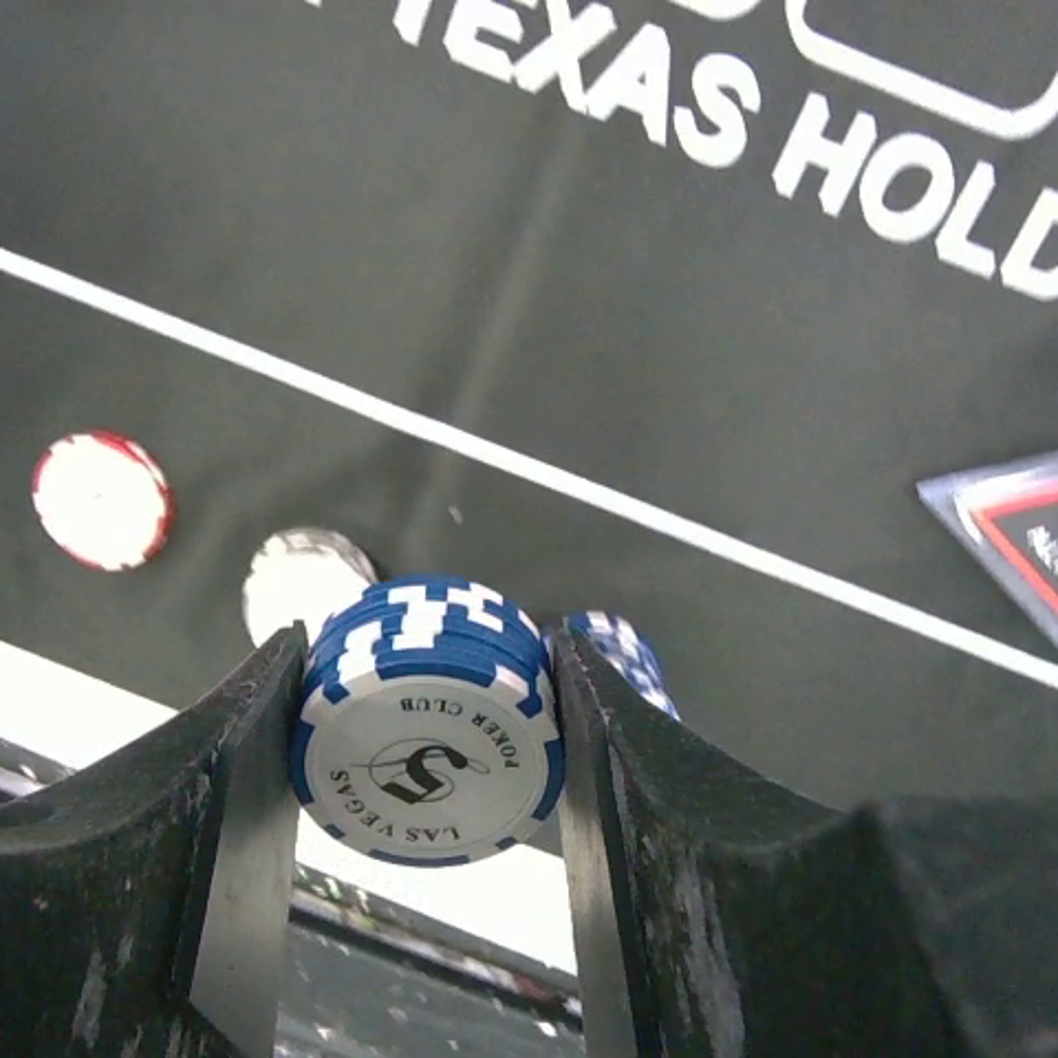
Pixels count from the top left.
lens-to-red-edged chip at pixel (x=102, y=501) distance - 26 centimetres
the red-edged chip at pixel (x=102, y=501) grasp width - 4 centimetres
